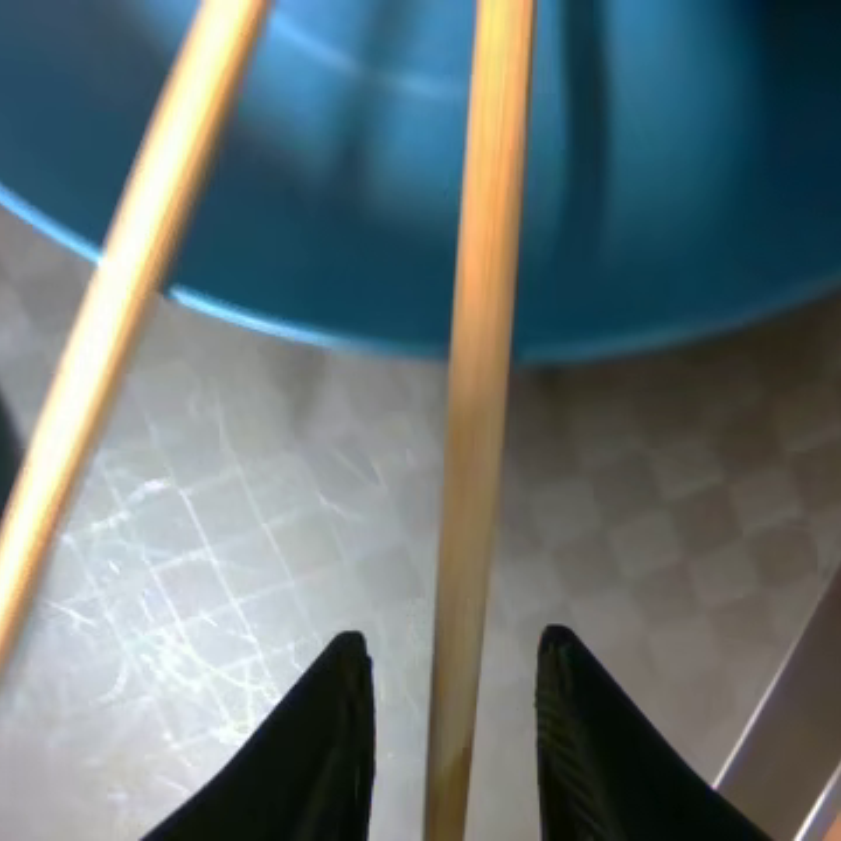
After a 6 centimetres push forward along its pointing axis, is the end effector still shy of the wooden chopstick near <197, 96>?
No.
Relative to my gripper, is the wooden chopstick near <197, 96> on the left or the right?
Left.
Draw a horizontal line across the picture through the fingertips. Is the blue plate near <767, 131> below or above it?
In the picture, the blue plate near <767, 131> is above the fingertips.
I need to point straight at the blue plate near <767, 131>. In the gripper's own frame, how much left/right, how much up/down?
The gripper should go 2.0 inches to the right and 2.5 inches up.
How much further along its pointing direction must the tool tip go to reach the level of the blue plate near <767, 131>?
Around 2.1 inches forward.
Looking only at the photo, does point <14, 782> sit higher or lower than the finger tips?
Point <14, 782> is lower in the photo.
